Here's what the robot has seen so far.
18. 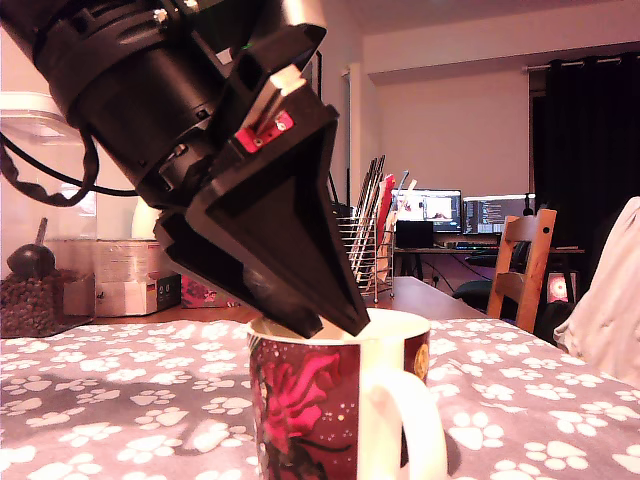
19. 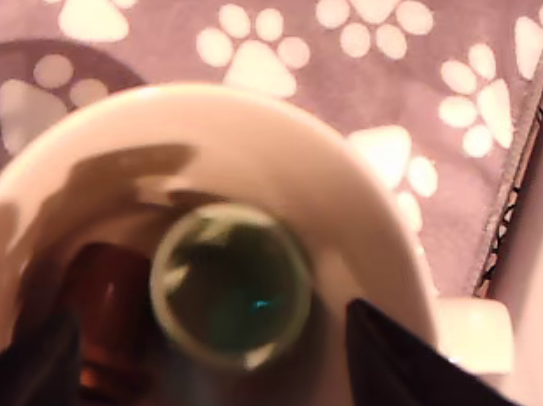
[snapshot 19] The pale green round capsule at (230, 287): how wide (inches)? 1.5
